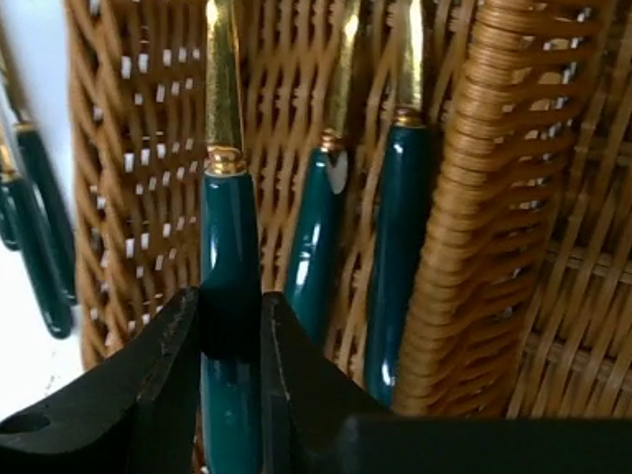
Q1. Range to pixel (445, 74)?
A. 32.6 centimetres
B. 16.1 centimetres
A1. B. 16.1 centimetres

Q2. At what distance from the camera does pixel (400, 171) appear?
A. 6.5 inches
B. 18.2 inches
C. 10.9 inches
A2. A. 6.5 inches

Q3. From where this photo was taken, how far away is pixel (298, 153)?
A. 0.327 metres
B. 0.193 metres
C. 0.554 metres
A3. B. 0.193 metres

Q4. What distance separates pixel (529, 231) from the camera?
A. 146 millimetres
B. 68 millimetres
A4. A. 146 millimetres

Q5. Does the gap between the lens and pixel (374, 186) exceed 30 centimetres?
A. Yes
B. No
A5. B. No

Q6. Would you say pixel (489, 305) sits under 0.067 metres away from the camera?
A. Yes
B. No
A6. B. No

